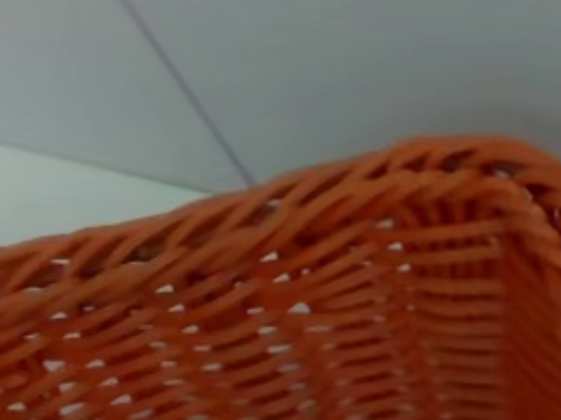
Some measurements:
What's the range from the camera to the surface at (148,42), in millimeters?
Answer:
Approx. 337 millimeters
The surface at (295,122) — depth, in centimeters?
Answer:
Approx. 33 centimeters
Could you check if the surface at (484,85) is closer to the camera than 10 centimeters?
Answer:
No
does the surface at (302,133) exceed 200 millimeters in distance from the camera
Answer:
Yes
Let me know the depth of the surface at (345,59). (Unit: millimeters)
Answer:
Approx. 297 millimeters
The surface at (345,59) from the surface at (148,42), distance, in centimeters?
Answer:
Approx. 6 centimeters
